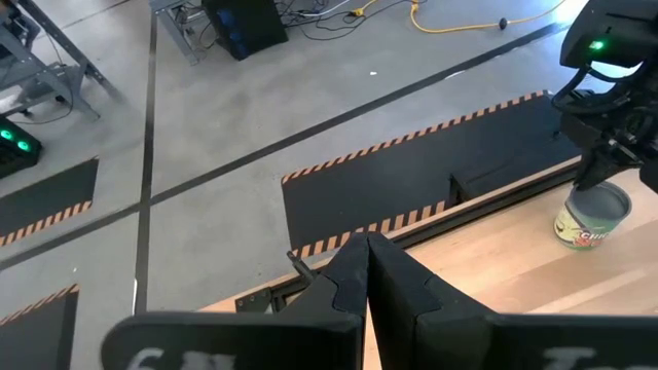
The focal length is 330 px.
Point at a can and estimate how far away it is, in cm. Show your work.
Location: (597, 206)
Edge pixels: (562, 242), (615, 185)
Size in pixels = √((615 − 562)² + (242 − 185)²) = 78 px
True size ≈ 9.9 cm
Distance = focal length × true size ÷ size in pixels = 330 × 9.9 ÷ 78 = 41.9 cm
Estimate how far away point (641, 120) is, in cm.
33.6
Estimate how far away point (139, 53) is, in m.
3.195
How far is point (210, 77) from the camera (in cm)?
264.6
